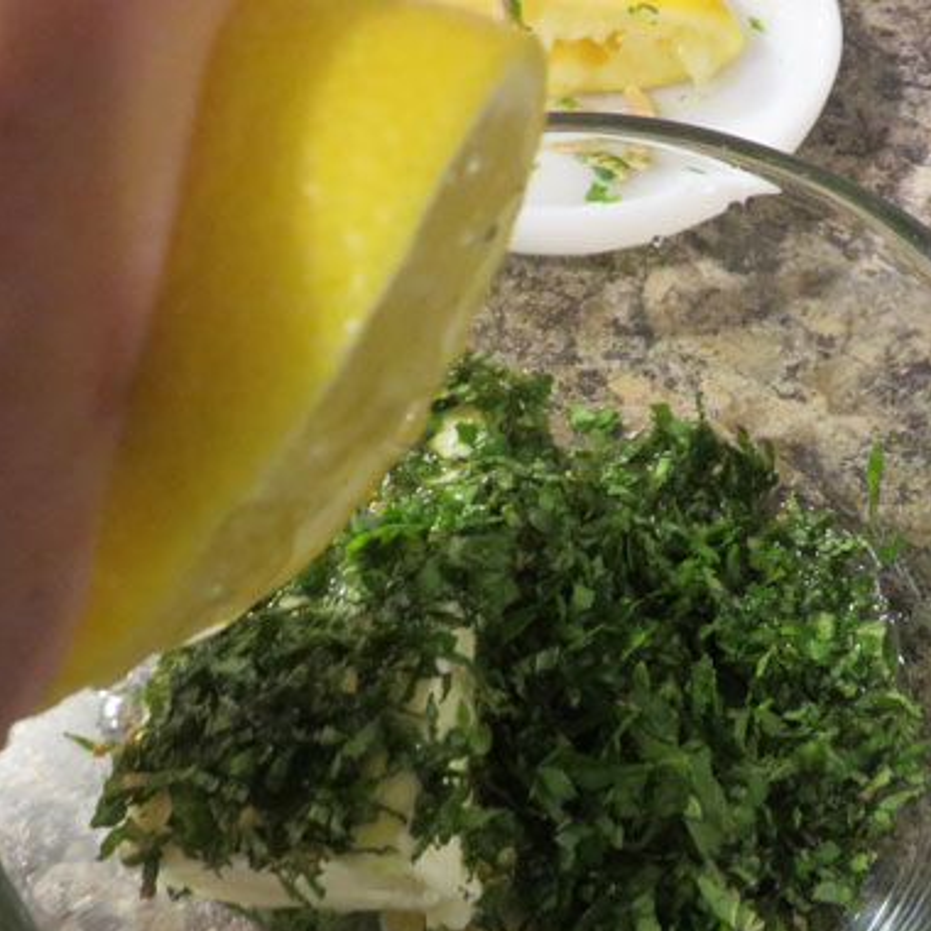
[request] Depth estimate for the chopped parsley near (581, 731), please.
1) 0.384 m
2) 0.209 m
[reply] 2)
